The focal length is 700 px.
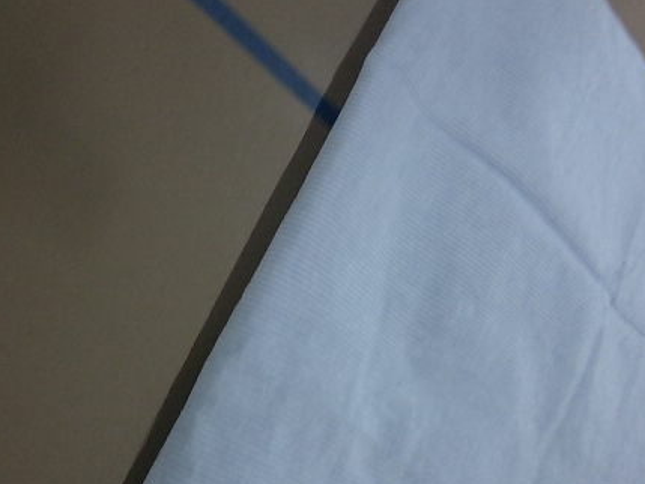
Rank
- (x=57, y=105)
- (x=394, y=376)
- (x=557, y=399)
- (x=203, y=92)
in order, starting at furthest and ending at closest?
(x=557, y=399) > (x=394, y=376) > (x=203, y=92) > (x=57, y=105)

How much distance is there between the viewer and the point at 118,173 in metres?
0.25

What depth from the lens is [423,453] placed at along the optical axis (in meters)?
0.34

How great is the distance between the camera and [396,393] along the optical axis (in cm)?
33.0

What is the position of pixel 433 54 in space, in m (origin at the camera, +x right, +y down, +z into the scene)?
(0.054, -0.091, 0.349)

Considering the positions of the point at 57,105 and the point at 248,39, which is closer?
the point at 57,105

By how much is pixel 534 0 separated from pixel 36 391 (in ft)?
1.07

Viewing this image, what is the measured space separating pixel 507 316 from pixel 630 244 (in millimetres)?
127

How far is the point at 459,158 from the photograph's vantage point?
35.4 centimetres

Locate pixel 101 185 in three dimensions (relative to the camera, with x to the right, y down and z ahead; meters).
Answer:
(-0.079, -0.020, 0.248)

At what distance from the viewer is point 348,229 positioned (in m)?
0.30

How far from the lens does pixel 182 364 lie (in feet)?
0.87

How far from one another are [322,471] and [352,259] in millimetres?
94

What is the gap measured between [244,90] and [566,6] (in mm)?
224

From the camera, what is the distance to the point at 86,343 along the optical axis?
0.24 m

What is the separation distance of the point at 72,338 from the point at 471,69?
9.38 inches

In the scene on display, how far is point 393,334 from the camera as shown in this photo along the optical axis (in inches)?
12.86

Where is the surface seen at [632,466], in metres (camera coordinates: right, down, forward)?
(0.191, 0.139, 0.439)

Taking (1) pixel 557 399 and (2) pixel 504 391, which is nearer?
(2) pixel 504 391

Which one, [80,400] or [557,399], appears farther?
[557,399]

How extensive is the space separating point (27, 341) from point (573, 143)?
0.32 meters

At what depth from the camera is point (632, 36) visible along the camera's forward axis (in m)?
0.46

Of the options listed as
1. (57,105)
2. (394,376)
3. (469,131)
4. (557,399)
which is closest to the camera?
(57,105)
